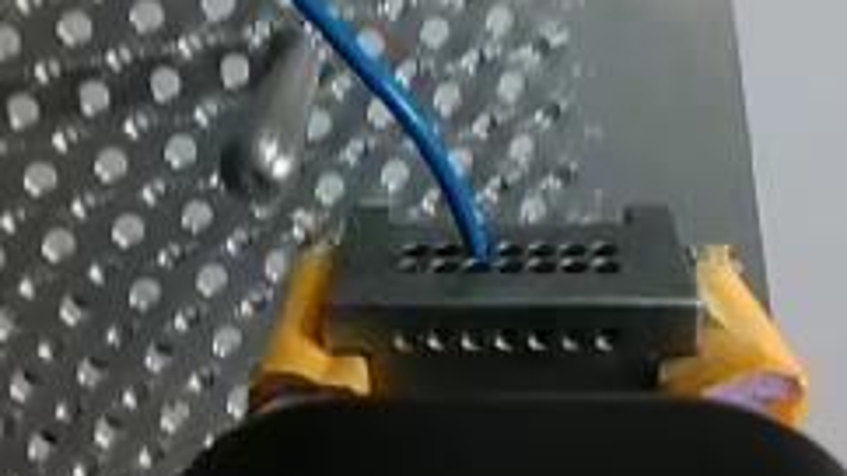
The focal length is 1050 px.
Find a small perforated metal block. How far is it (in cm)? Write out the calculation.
Pixel: (554, 316)
Edge pixels: (327, 299), (694, 299)
Apparent size = 694 − 327 = 367 px
Physical size ≈ 4.0 cm
Distance = focal length × physical size / apparent size = 1050 × 4.0 / 367 = 11.4 cm
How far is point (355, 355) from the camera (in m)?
0.12
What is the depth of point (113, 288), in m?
0.32
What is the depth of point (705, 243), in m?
0.34
